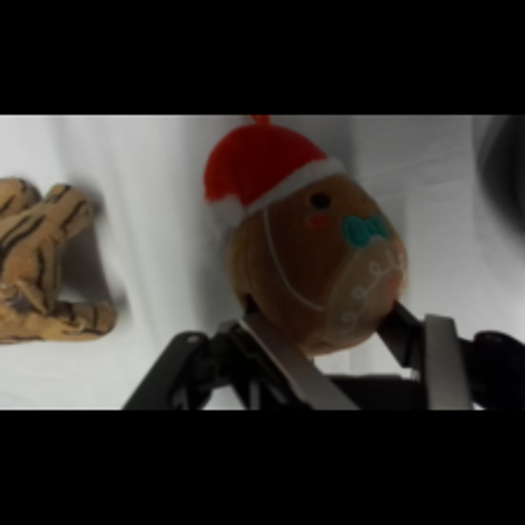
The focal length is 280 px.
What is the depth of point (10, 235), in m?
0.13
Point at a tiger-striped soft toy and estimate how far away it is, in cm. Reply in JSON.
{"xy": [33, 233], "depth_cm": 13.9}
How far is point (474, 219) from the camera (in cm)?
19.7
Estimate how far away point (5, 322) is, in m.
0.13
